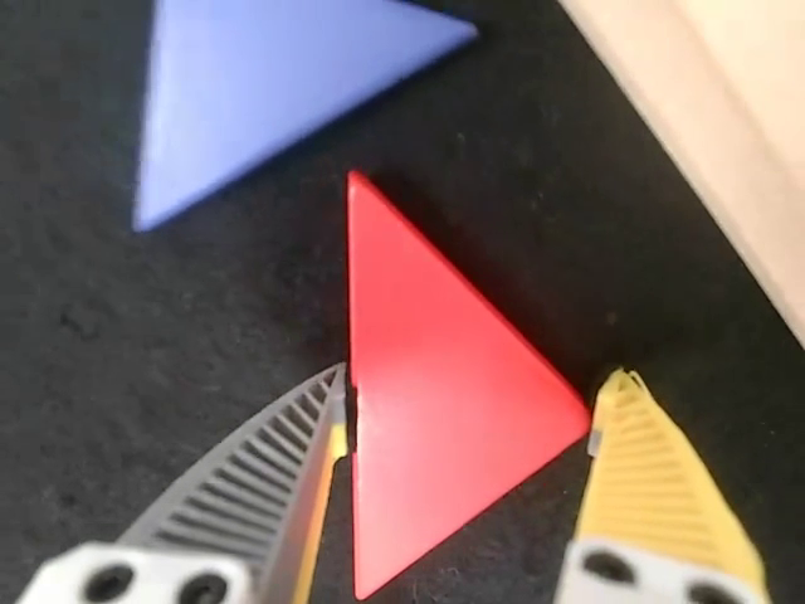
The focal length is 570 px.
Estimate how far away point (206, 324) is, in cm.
11.2
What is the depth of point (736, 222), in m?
0.099
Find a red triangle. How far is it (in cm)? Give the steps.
Position in the image: (466, 412)
Opposite edges: (355, 385), (562, 381)
Size in the image = √((562 − 355)² + (385 − 381)²) = 207 px
Physical size ≈ 4.0 cm
Depth = focal length × physical size / size in the image = 570 × 4.0 / 207 = 11.0 cm
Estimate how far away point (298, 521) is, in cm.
8.8
